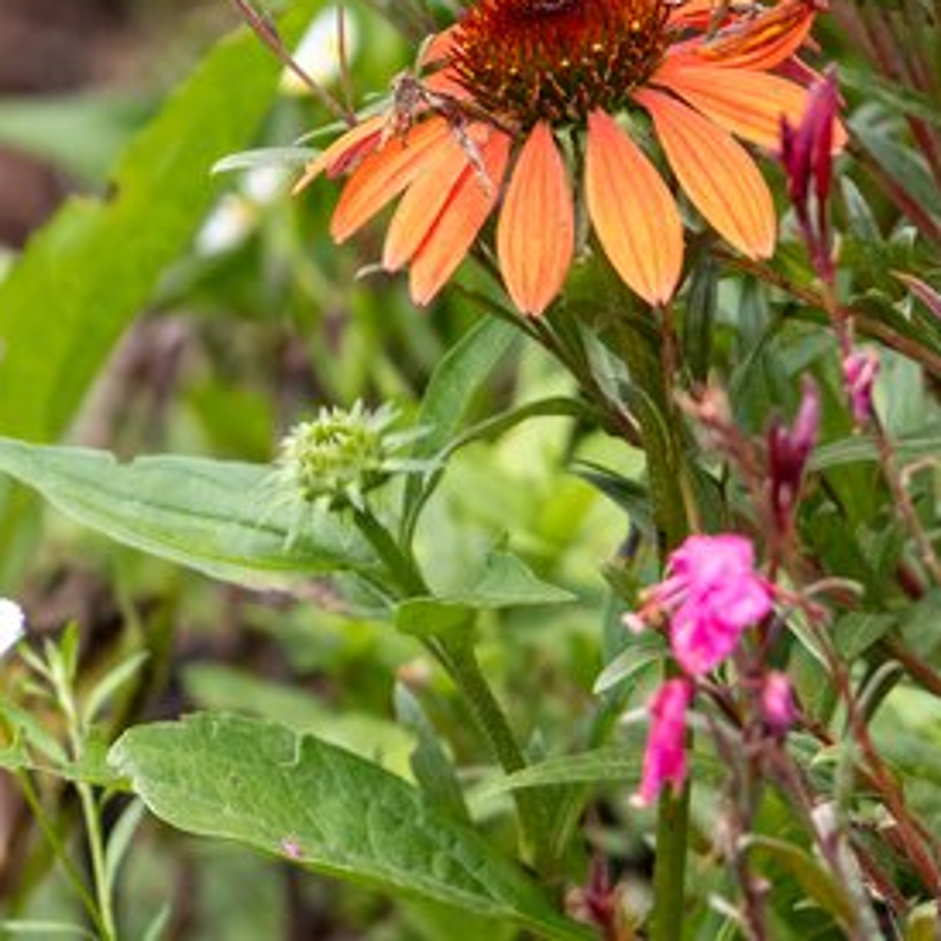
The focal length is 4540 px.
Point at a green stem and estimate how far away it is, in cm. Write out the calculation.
Position in the image: (441, 647)
Opposite edges: (358, 506), (520, 767)
Size in the image = √((520 − 358)² + (767 − 506)²) = 307 px
Physical size ≈ 4.9 cm
Depth = focal length × physical size ÷ size in the image = 4540 × 4.9 ÷ 307 = 72.5 cm
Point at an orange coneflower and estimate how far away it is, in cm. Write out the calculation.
Position in the image: (578, 108)
Opposite edges: (338, 204), (805, 39)
Size in the image = √((805 − 338)² + (204 − 39)²) = 495 px
Physical size ≈ 7.5 cm
Depth = focal length × physical size ÷ size in the image = 4540 × 7.5 ÷ 495 = 68.8 cm
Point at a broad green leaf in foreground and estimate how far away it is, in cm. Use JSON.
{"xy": [183, 509], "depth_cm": 71.8}
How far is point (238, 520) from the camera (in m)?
0.718
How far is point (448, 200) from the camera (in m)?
0.677
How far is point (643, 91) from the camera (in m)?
0.693
